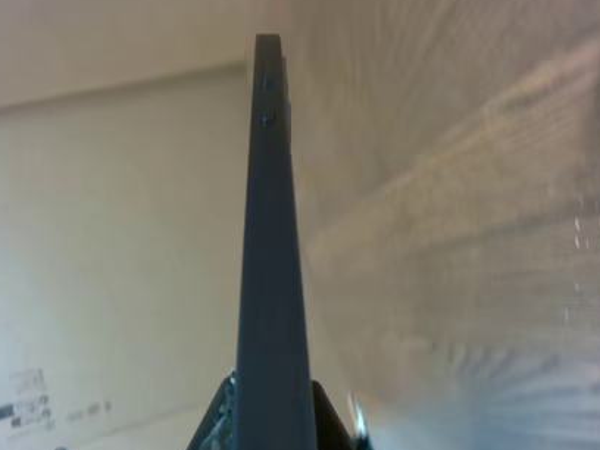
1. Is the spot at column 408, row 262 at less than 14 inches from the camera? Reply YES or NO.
NO
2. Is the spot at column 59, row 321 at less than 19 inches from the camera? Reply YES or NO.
NO
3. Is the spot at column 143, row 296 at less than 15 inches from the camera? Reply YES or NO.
NO
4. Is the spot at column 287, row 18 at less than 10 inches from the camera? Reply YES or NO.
NO
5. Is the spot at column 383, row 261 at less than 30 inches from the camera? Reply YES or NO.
YES
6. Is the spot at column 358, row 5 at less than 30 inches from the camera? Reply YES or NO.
YES
